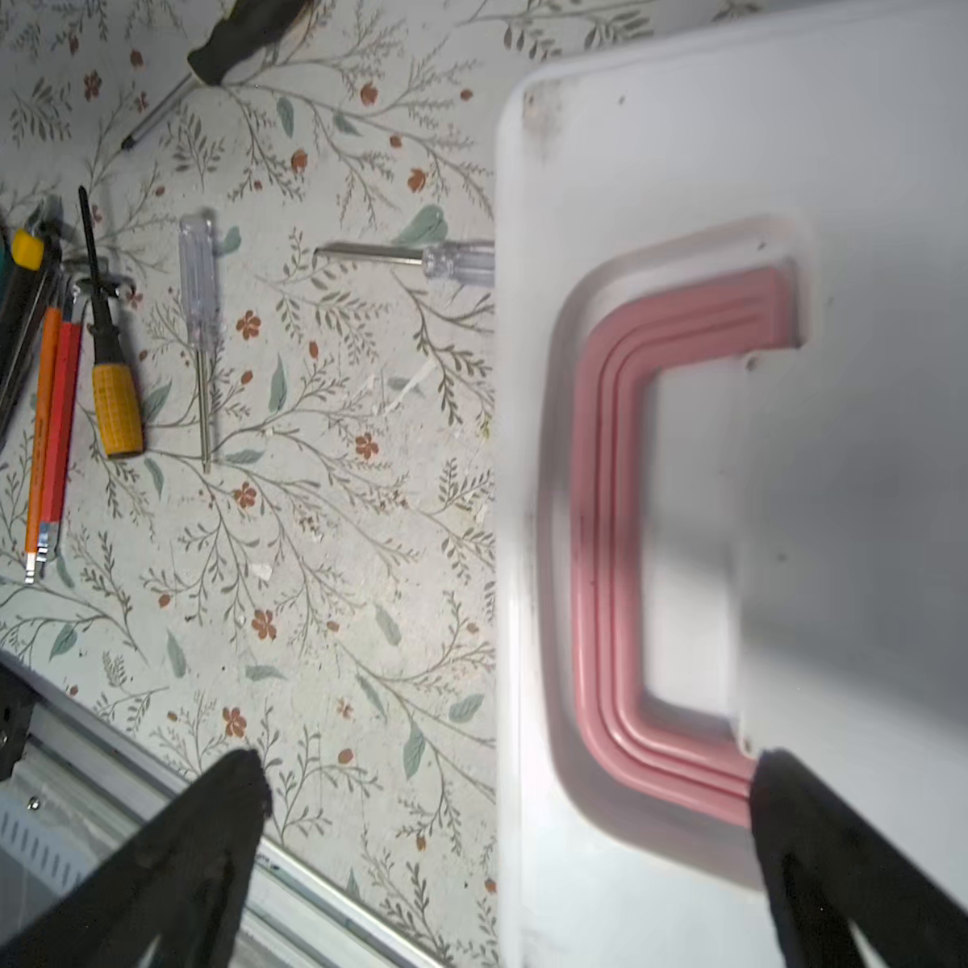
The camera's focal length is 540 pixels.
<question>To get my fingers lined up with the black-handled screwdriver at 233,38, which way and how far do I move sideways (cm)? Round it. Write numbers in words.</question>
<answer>Left: fifteen centimetres.</answer>
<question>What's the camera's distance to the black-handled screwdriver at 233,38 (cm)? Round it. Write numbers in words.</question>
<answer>Thirty centimetres.</answer>
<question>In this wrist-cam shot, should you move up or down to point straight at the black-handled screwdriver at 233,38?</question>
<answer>Up.</answer>
